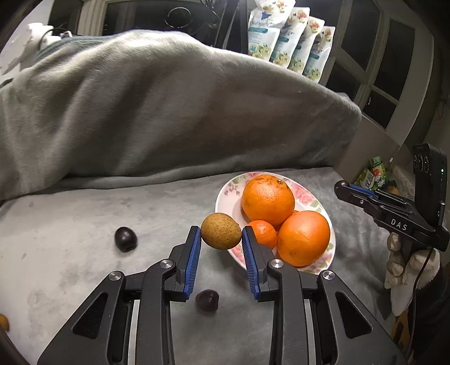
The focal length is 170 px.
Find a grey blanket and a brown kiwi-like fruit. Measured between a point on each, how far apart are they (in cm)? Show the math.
Grey blanket: at (135, 107), depth ≈ 17.5 cm
Brown kiwi-like fruit: at (221, 232), depth ≈ 11.3 cm
Difference in the image plane ≈ 16.5 cm
Depth difference = 17.5 - 11.3 = 6.2 cm
Total distance = √(difference in the image plane² + depth difference²) = √(16.5² + 6.2²) = 17.6 cm
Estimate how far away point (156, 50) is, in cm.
13.8
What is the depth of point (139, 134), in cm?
20.4
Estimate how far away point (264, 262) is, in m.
0.081
